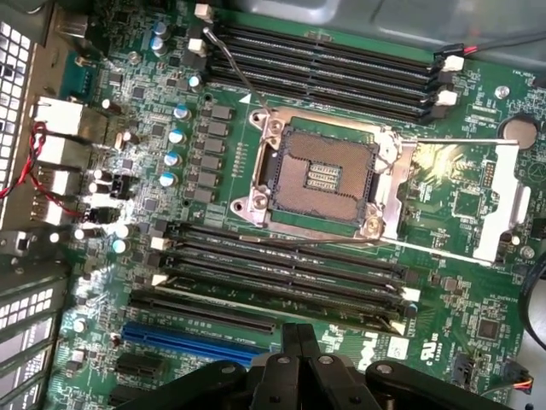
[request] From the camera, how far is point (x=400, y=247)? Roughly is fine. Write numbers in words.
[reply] Twenty-one centimetres
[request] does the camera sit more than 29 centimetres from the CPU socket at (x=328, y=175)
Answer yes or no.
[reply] No
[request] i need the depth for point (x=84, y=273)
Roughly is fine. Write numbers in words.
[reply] Twenty-one centimetres
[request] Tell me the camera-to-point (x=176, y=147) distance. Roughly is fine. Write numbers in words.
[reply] Twenty-one centimetres
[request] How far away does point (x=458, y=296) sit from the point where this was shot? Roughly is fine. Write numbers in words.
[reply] Twenty-one centimetres
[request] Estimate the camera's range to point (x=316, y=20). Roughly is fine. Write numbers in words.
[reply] Twenty-one centimetres
